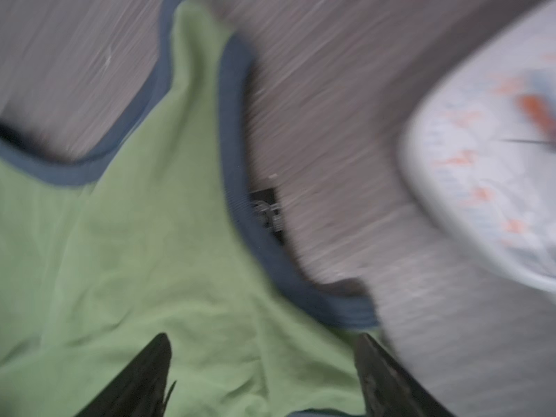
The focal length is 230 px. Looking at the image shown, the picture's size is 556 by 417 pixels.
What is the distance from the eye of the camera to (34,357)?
271 mm

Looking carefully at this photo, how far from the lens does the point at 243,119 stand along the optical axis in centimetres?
16.0

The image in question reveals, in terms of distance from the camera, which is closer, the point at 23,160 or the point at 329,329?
the point at 329,329

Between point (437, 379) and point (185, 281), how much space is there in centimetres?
18.5

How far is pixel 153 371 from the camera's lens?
0.076 meters

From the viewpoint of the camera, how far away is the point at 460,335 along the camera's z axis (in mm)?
141

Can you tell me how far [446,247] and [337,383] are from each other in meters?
0.104

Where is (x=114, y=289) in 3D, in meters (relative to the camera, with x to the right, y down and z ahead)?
(-0.156, 0.072, 0.213)

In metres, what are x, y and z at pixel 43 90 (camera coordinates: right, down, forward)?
(-0.221, -0.104, 0.208)

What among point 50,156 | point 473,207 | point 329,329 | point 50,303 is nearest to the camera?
point 473,207

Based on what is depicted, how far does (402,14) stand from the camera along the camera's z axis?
0.129 m

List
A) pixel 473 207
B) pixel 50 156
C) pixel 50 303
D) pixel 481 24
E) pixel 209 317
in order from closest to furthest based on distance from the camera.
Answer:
1. pixel 473 207
2. pixel 481 24
3. pixel 209 317
4. pixel 50 156
5. pixel 50 303

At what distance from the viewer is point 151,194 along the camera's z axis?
18.7cm

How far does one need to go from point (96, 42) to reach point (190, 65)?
9.4 centimetres

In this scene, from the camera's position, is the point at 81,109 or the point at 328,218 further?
the point at 81,109

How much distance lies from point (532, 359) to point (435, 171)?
4.67 inches

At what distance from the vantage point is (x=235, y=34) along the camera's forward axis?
6.04 inches

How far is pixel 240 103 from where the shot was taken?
0.159 meters

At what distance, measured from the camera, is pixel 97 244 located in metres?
0.211

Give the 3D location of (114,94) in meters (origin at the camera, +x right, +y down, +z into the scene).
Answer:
(-0.135, -0.088, 0.185)

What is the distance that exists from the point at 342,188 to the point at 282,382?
0.129 meters

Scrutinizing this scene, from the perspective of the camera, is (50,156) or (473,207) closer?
(473,207)

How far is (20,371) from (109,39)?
15.80 inches
